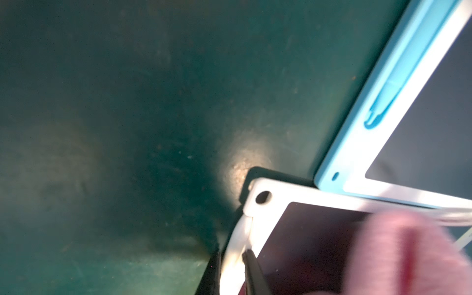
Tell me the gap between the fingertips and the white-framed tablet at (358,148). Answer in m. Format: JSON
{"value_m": 0.079}
